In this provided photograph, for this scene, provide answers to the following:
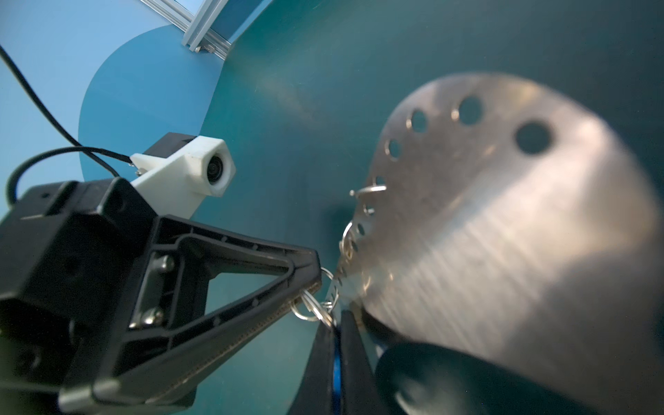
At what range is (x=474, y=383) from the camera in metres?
0.09

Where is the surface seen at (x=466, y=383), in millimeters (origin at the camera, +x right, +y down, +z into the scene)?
(53, 73, 93)

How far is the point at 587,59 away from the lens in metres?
0.10

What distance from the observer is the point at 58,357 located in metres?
0.07

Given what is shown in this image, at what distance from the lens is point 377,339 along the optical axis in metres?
0.12

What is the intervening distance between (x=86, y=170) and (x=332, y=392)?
0.64 meters

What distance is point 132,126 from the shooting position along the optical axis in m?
0.51

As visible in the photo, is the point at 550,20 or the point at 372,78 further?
the point at 372,78

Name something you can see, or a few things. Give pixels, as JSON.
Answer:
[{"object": "wire ring", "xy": [309, 309]}, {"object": "plate", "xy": [503, 233]}]

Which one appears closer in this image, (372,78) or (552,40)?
(552,40)

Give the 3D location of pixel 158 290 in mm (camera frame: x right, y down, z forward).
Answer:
(-70, 38, 93)

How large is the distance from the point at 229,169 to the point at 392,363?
0.15m

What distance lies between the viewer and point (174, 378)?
0.277ft

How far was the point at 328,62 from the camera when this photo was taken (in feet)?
0.81

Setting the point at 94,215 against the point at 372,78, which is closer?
the point at 94,215

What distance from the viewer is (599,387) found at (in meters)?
0.07

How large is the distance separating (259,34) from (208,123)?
213mm
